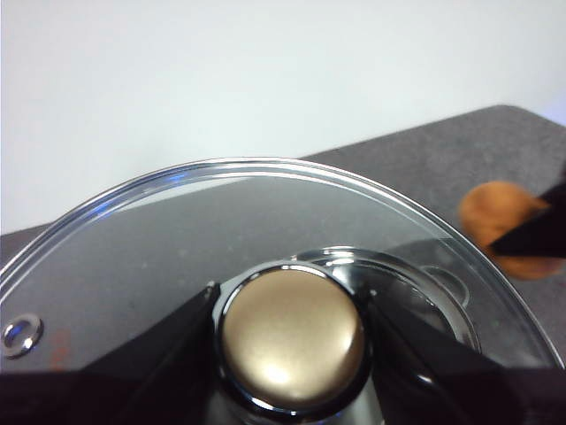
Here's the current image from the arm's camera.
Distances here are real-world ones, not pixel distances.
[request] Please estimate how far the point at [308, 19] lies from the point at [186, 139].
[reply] They're about 31.3 centimetres apart.
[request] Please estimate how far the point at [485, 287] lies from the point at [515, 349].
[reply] They're about 3.0 centimetres apart.
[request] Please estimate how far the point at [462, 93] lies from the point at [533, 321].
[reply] They're about 92.4 centimetres apart.
